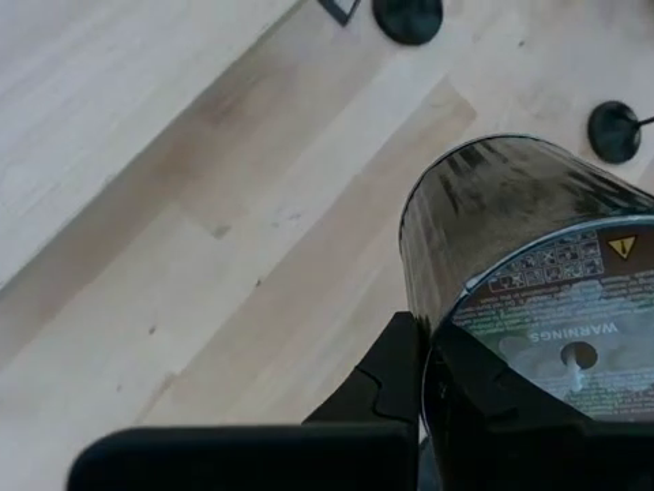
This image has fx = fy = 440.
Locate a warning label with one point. 585,340
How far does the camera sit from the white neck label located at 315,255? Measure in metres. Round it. I can't tell, because I don't see any white neck label.
